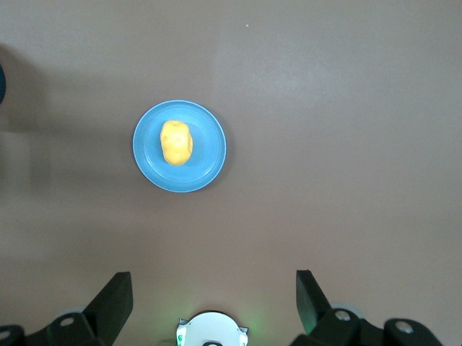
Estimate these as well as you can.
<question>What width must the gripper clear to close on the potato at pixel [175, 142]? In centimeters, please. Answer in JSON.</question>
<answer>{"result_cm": 6.3}</answer>
